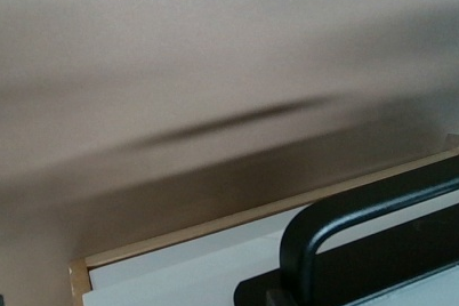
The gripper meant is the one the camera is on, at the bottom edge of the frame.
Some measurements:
### Would you say the handle @ (x=367, y=210) is less than 5 centimeters from the gripper's fingertips? Write 1 for yes and 0 for no.
0

